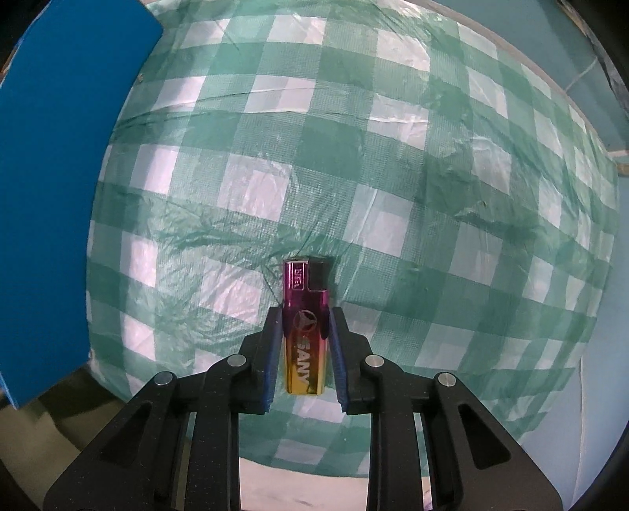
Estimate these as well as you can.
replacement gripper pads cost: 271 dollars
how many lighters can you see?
there's just one lighter.

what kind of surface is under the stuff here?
it's a table covered with a green and white checked plastic cloth.

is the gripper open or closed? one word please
open

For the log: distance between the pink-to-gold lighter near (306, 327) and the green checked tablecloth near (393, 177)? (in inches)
About 3.2in.

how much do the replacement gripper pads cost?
the replacement gripper pads cost 271 dollars.

